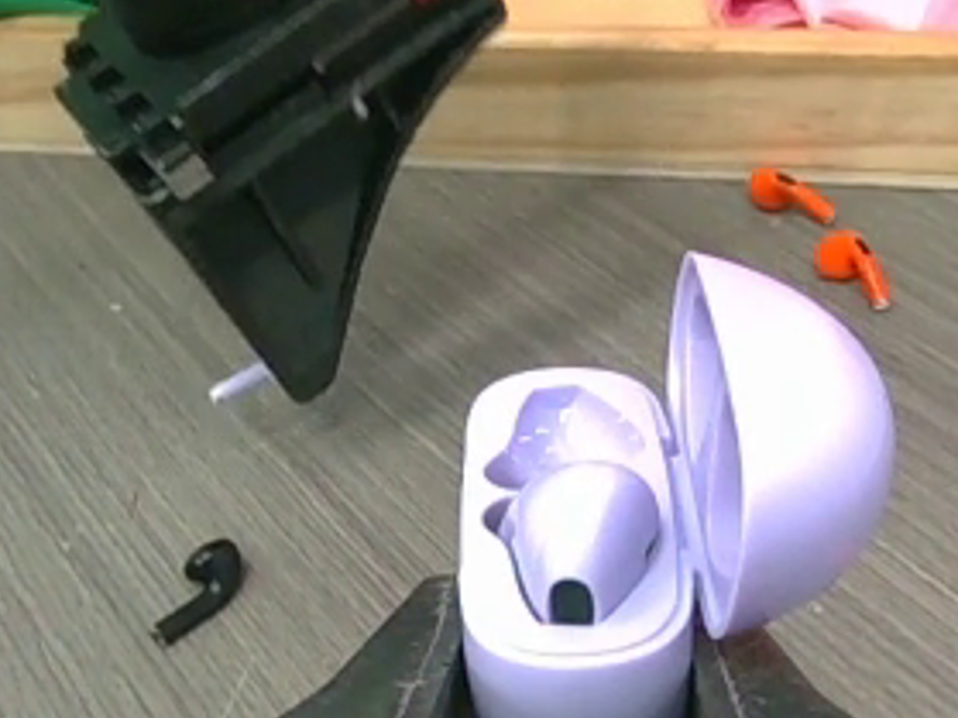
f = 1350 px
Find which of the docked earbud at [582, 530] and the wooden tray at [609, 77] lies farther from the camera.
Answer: the wooden tray
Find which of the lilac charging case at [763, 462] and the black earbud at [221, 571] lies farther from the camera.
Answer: the black earbud
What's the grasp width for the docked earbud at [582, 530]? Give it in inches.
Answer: around 0.5in
